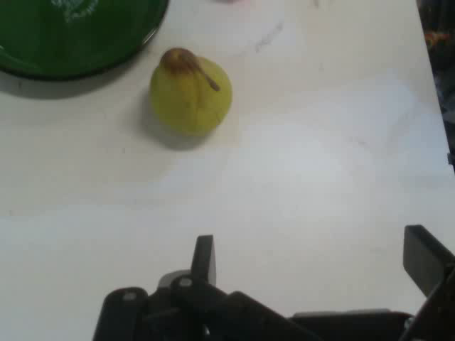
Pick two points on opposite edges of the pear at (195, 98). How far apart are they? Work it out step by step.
True size ≈ 7.8 cm
Edges: (151, 76), (226, 114)
Size in pixels = sqrt((226 - 151)^2 + (114 - 76)^2) = 84 px
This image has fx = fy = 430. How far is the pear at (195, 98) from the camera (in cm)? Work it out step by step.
Distance = focal length * true size / size in pixels = 430 * 7.8 / 84 = 39.9 cm
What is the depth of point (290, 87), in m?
0.470
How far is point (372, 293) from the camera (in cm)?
42.3
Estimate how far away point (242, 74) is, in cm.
46.6
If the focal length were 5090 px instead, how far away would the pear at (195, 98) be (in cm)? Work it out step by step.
Distance = focal length * true size / size in pixels = 5090 * 7.8 / 84 = 472.6 cm
